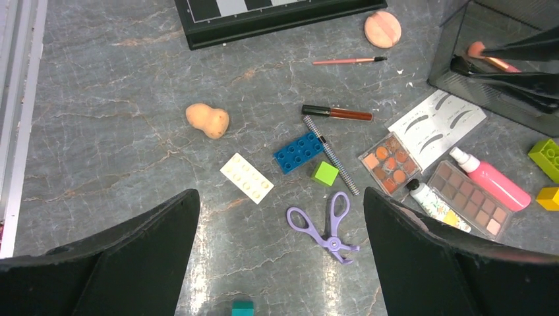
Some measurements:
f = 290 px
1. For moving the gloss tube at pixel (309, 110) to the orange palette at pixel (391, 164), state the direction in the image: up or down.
Down.
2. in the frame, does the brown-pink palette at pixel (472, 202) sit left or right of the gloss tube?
Right.
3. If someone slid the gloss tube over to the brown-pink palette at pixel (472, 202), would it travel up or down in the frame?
Down.
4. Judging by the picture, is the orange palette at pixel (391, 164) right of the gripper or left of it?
Right.
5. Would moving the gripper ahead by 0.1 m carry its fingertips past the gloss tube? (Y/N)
N.
